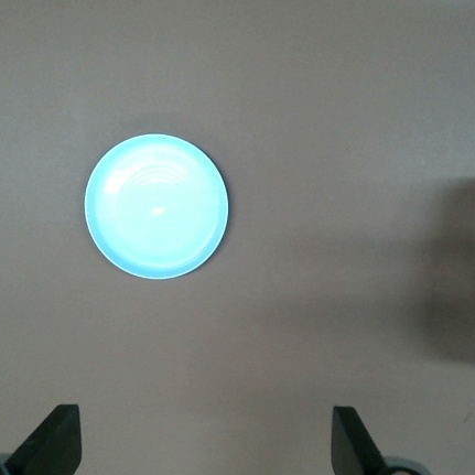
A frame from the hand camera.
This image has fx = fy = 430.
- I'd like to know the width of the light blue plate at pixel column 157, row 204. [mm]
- 186 mm
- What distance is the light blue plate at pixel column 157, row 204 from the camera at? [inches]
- 22.2 in
